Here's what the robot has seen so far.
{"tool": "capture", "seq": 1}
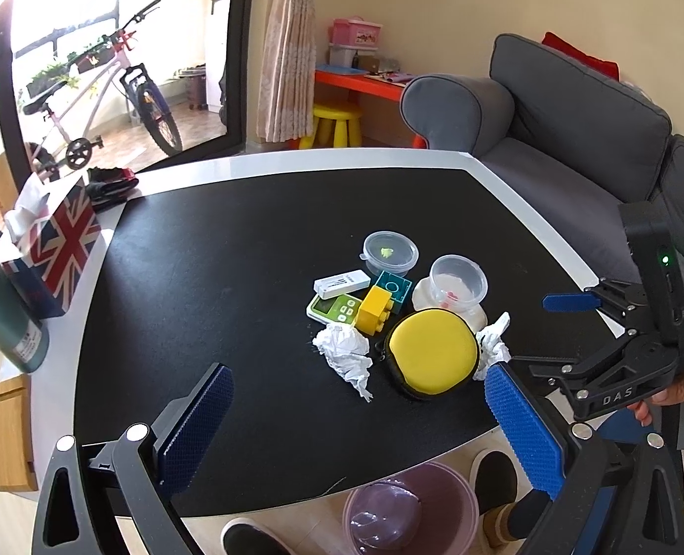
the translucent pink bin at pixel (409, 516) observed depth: 18.2 inches
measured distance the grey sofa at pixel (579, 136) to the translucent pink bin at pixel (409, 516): 50.3 inches
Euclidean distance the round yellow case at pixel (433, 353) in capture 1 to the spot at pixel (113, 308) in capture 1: 12.7 inches
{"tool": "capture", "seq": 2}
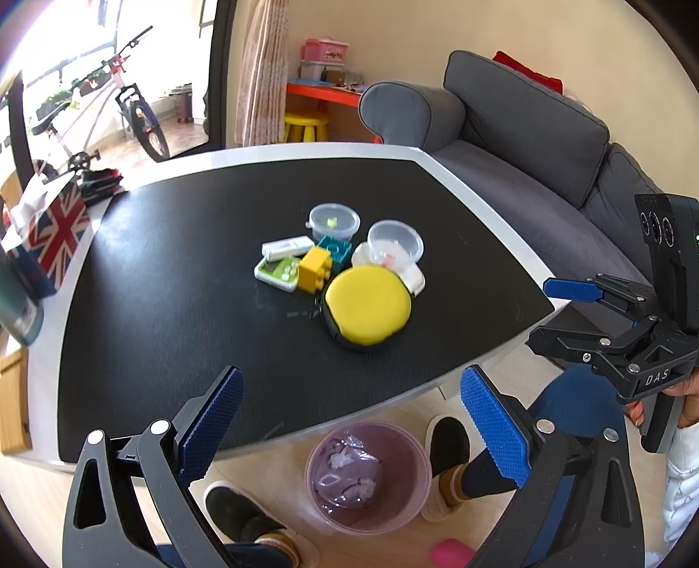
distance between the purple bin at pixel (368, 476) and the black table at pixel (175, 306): 20.8 inches
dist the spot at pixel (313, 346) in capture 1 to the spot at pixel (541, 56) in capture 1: 48.1 inches
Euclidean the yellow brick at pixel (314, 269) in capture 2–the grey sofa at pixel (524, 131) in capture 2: 43.9 inches
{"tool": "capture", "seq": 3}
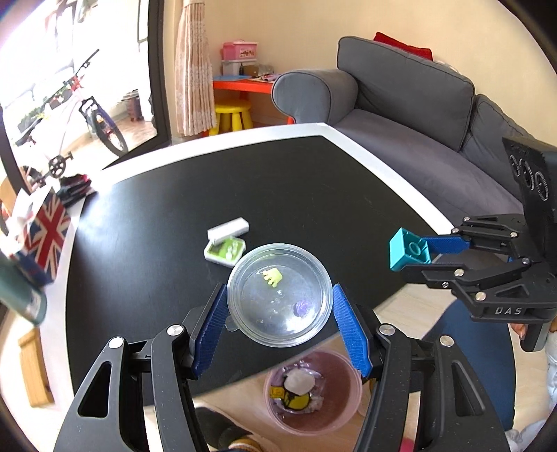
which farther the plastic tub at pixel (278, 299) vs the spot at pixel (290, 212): The spot at pixel (290, 212)
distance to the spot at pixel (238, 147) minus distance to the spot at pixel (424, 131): -14.7 inches
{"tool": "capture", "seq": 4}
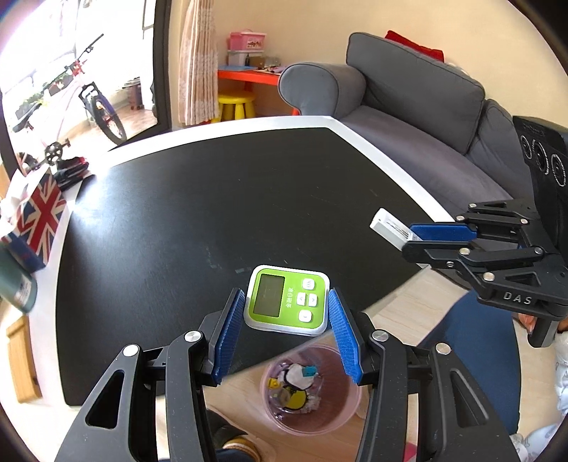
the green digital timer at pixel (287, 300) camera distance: 4.7 inches
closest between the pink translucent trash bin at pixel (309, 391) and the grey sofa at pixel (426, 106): The pink translucent trash bin
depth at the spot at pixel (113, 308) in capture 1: 10.2 inches
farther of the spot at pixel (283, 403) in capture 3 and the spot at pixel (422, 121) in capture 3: The spot at pixel (422, 121) in capture 3
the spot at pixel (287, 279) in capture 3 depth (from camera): 5.0 inches
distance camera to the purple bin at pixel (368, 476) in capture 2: 19.8 inches
